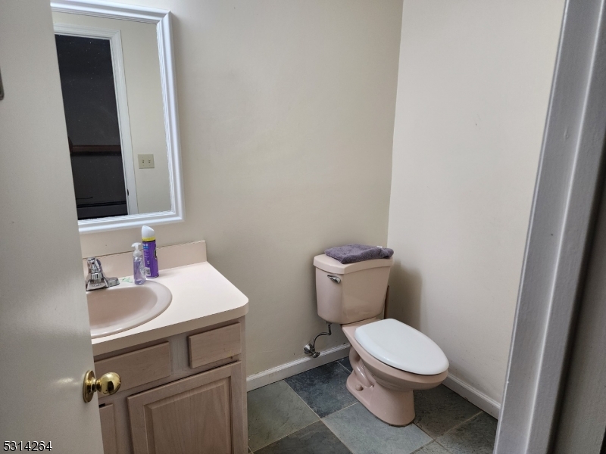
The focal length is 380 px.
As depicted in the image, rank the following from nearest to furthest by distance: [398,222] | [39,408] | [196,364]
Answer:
[39,408], [196,364], [398,222]

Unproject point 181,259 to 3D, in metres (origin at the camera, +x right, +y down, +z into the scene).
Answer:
(-0.53, 0.14, 1.65)

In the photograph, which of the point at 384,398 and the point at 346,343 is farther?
the point at 346,343

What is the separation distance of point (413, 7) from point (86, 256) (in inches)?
77.3

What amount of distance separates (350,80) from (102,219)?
1.34 m

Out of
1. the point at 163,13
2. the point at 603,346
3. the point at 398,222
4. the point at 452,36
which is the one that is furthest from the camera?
the point at 398,222

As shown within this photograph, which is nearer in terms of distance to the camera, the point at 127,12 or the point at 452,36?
the point at 127,12

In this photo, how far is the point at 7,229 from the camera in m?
0.43

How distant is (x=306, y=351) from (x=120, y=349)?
1243 millimetres

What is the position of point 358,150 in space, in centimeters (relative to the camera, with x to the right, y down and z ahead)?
(30, -42, 205)

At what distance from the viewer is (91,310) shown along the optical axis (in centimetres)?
134

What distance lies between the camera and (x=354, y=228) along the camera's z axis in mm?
2158

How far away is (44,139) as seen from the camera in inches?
22.2

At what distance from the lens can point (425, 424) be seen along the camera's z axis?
70.6 inches

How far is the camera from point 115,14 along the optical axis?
1375mm

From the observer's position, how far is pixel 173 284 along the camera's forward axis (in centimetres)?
145

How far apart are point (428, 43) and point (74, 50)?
159 cm

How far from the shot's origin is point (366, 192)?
2146mm

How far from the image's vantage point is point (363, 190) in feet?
6.99

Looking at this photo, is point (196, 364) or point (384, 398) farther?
point (384, 398)

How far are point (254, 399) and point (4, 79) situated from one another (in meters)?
1.84

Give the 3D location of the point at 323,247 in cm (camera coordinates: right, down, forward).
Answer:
(11, 11, 207)

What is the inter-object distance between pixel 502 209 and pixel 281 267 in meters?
1.08
